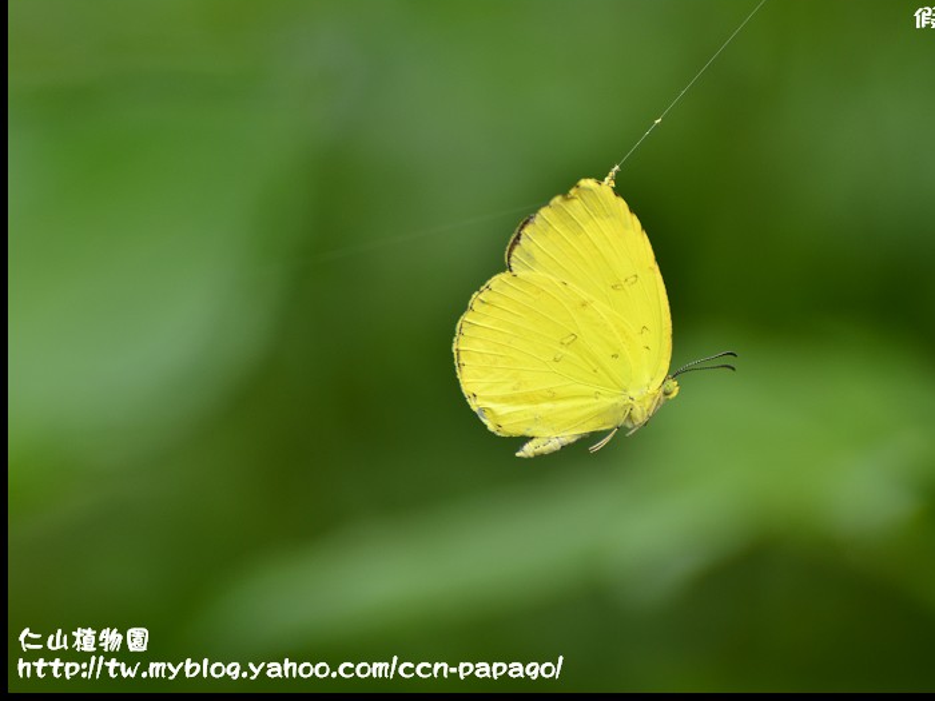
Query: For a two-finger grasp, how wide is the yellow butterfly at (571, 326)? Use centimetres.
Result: 2.5
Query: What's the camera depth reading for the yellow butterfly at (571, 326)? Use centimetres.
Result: 14.0
